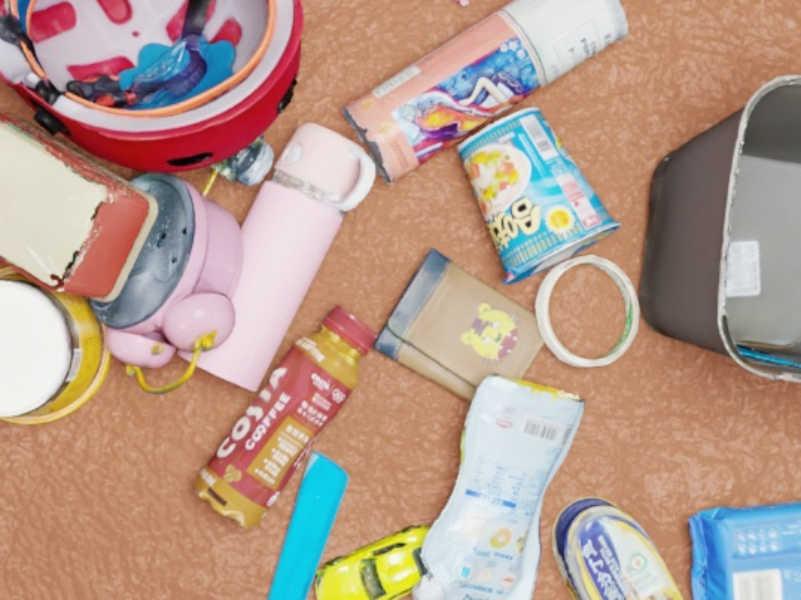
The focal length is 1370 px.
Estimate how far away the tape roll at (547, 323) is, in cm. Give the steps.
Edge pixels: (587, 254), (587, 368)
Physical span across the line of sight ≈ 8.8 cm
Apparent span = 368 - 254 = 114 px
Distance from the camera = focal length * physical span / apparent span = 1370 * 8.8 / 114 = 105.8 cm
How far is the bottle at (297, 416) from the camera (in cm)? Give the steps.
Edge pixels: (357, 319), (217, 512)
Physical span across the line of sight ≈ 17.8 cm
Apparent span = sqrt((357 - 217)^2 + (512 - 319)^2) = 238 px
Distance from the camera = focal length * physical span / apparent span = 1370 * 17.8 / 238 = 102.5 cm
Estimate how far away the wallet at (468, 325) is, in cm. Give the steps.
Edge pixels: (401, 295), (526, 371)
Physical span across the line of sight ≈ 11.2 cm
Apparent span = sqrt((526 - 401)^2 + (371 - 295)^2) = 146 px
Distance from the camera = focal length * physical span / apparent span = 1370 * 11.2 / 146 = 105.1 cm
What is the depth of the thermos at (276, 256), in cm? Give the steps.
Edge pixels: (345, 136), (210, 374)
Physical span across the line of sight ≈ 20.2 cm
Apparent span = sqrt((345 - 210)^2 + (374 - 136)^2) = 274 px
Distance from the camera = focal length * physical span / apparent span = 1370 * 20.2 / 274 = 101.0 cm
